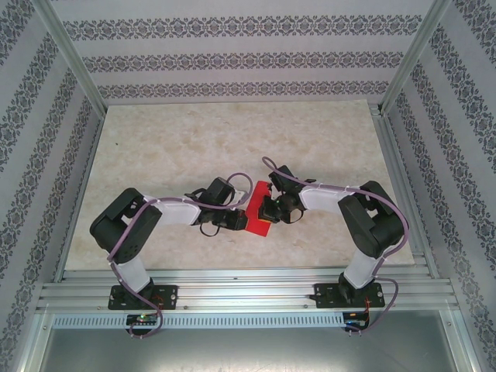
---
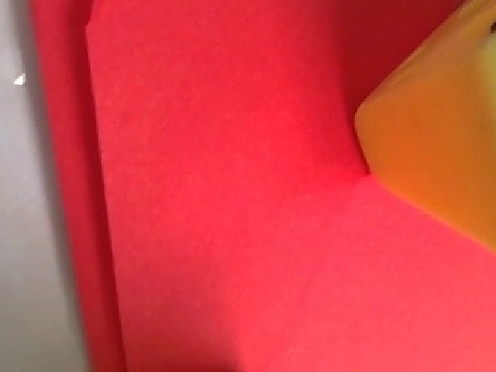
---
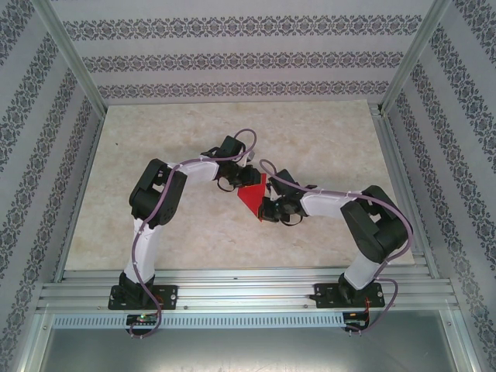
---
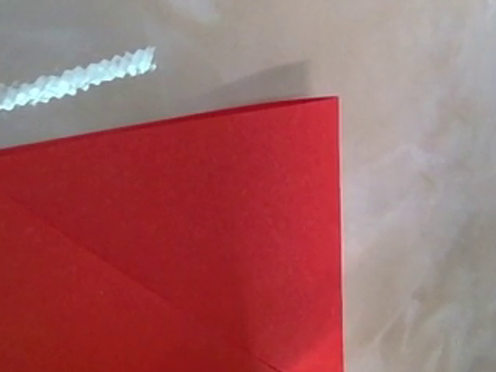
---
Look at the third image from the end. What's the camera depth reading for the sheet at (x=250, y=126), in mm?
93 mm

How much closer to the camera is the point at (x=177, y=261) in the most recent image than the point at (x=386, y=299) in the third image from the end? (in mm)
26 mm

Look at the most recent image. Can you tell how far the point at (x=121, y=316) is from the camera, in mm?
81 mm

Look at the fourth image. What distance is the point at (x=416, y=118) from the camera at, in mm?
125 mm

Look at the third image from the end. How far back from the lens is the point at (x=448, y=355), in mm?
123 mm

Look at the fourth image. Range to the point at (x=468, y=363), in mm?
153 mm

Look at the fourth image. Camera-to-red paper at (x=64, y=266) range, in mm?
75 mm

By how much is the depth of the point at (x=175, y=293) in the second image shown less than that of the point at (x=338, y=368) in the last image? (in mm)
27 mm

